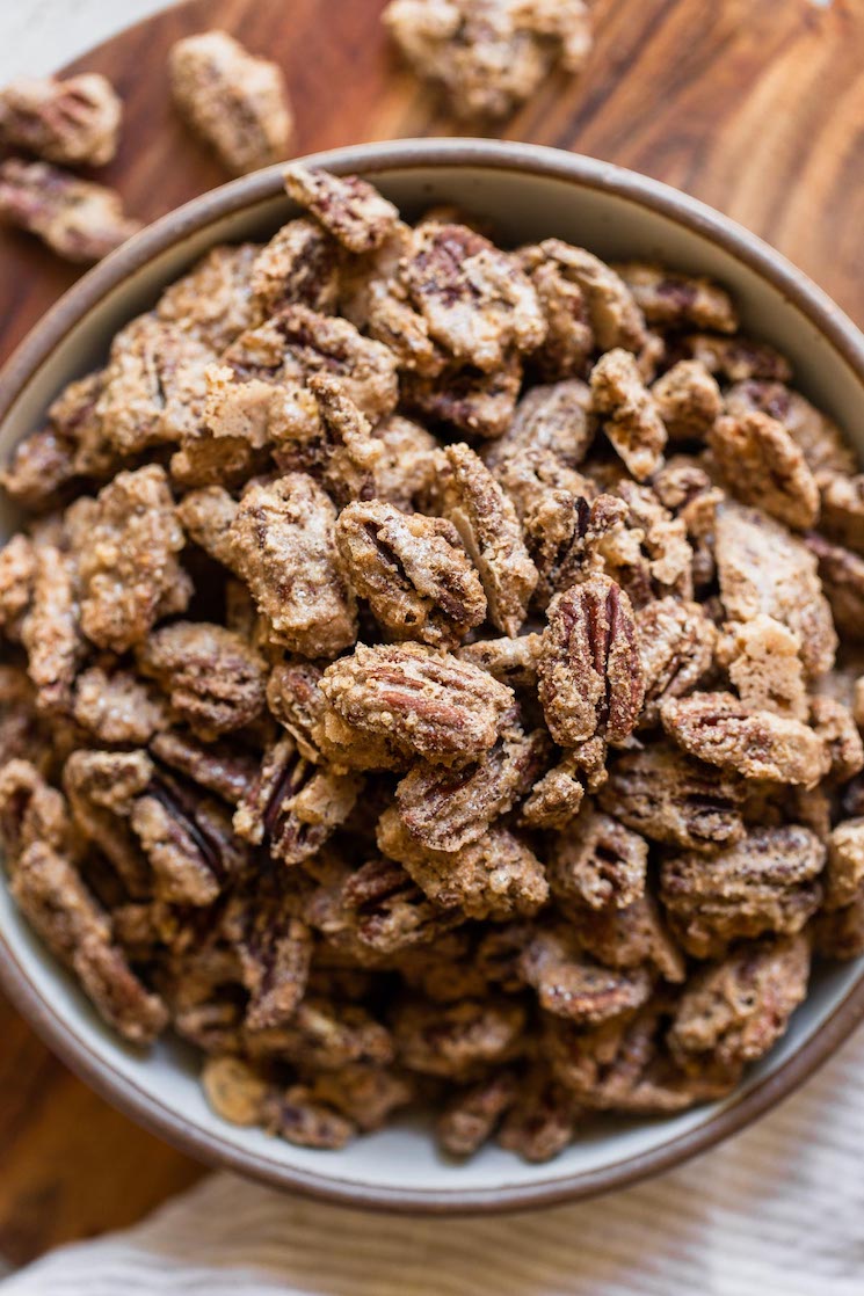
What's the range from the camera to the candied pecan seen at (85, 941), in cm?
32.4
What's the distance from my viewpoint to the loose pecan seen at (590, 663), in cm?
29.0
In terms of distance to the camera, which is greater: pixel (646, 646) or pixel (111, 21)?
pixel (111, 21)
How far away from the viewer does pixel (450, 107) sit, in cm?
35.8
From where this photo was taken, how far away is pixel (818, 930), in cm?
32.5
